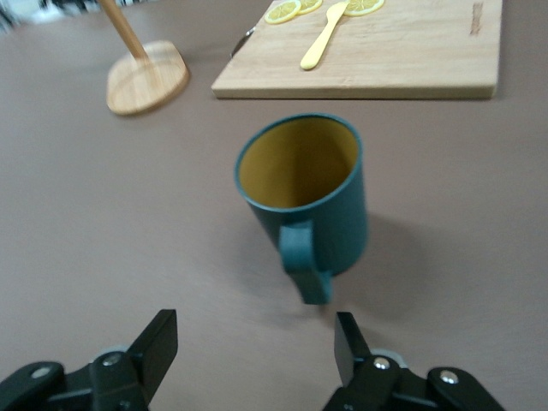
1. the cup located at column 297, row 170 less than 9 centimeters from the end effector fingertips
no
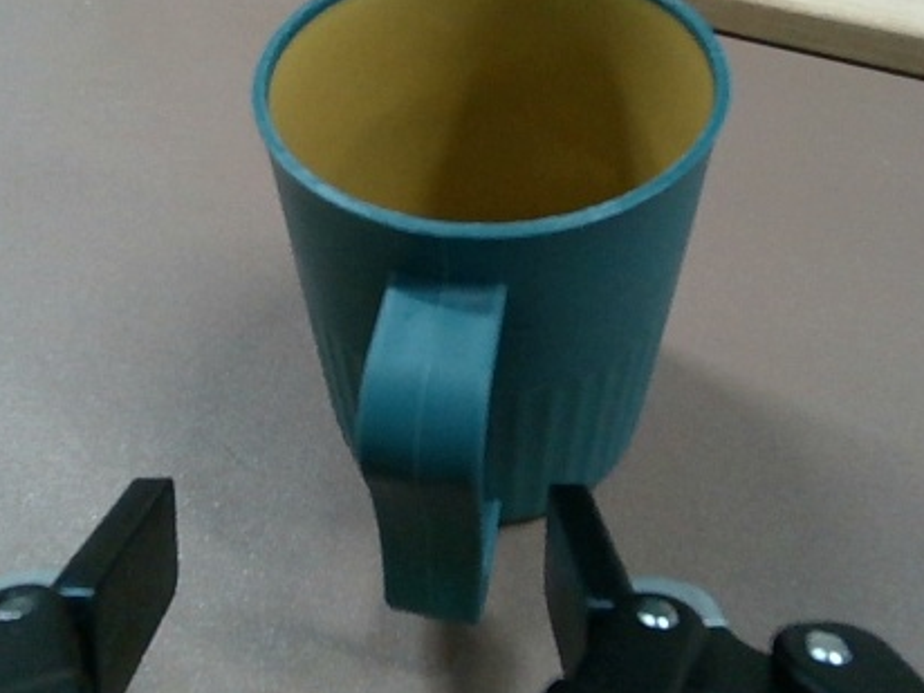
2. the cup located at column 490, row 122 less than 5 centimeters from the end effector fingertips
no
